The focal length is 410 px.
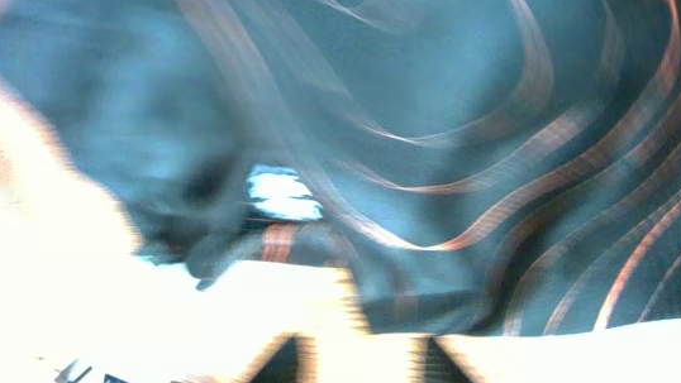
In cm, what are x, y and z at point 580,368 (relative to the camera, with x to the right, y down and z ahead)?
(9.9, 7.3, 16.0)

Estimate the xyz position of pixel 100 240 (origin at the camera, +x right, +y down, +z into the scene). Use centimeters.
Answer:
(-21.2, 4.4, 37.1)

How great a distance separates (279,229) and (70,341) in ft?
2.573

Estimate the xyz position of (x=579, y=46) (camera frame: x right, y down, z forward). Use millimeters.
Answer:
(60, -36, 100)

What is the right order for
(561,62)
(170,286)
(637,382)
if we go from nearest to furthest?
1. (561,62)
2. (637,382)
3. (170,286)

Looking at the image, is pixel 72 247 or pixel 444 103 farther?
pixel 72 247

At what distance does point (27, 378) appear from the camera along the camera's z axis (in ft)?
2.588

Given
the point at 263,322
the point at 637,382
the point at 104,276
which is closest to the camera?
the point at 637,382

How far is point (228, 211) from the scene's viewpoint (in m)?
0.216

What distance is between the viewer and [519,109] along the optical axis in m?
0.113

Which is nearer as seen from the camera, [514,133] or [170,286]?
[514,133]

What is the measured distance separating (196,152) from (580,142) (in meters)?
0.160

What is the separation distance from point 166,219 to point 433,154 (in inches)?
7.16

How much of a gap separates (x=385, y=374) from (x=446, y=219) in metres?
0.144

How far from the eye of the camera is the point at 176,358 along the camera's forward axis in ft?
1.516

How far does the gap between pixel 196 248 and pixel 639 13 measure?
225mm

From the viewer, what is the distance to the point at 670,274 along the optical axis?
10.7cm

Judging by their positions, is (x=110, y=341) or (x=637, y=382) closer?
(x=637, y=382)

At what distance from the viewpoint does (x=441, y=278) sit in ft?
0.493

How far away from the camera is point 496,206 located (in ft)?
0.428

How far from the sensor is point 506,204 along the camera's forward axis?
0.422ft

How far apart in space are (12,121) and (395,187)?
333 millimetres

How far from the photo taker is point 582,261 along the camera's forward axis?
0.384 feet
